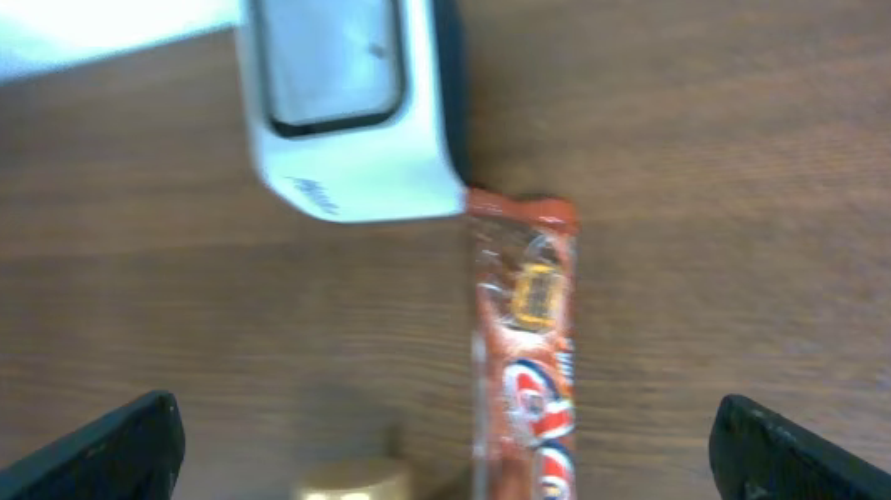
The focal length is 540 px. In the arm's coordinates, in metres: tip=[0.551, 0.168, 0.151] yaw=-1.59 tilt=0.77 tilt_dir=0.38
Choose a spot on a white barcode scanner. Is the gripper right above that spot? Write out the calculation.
White barcode scanner: pixel (351, 34)
Spot straight below the gripper: (563, 396)
Gap right in the picture: about -0.072 m
Gap up in the picture: about 0.146 m
Picture right, in the arm's axes = (cos(yaw), sin(yaw)) = (cos(-1.59), sin(-1.59)) = (-0.019, -1.000)
Picture up, in the arm's axes = (-sin(yaw), cos(yaw)) = (1.000, -0.019)
Move = gap right * picture right + gap up * picture up = -0.072 * (-0.019, -1.000) + 0.146 * (1.000, -0.019) = (0.147, 0.069) m
Goal = tip + move = (0.551, 0.168) + (0.147, 0.069) = (0.698, 0.237) m
Distance to move = sqrt(0.147^2 + 0.069^2) = 0.162 m
Lined up (within 0.02 m)? 0.162 >= 0.02, so no
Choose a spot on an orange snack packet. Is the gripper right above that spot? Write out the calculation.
Orange snack packet: pixel (524, 232)
Spot straight below the gripper: (563, 396)
Gap right in the picture: about -0.015 m
Gap up in the picture: about 0.070 m
Picture right, in the arm's axes = (cos(yaw), sin(yaw)) = (cos(-1.59), sin(-1.59)) = (-0.019, -1.000)
Picture up, in the arm's axes = (-sin(yaw), cos(yaw)) = (1.000, -0.019)
Move = gap right * picture right + gap up * picture up = -0.015 * (-0.019, -1.000) + 0.070 * (1.000, -0.019) = (0.070, 0.014) m
Goal = tip + move = (0.551, 0.168) + (0.070, 0.014) = (0.621, 0.182) m
Distance to move = sqrt(0.070^2 + 0.014^2) = 0.071 m
Lined up (within 0.02 m)? 0.071 >= 0.02, so no
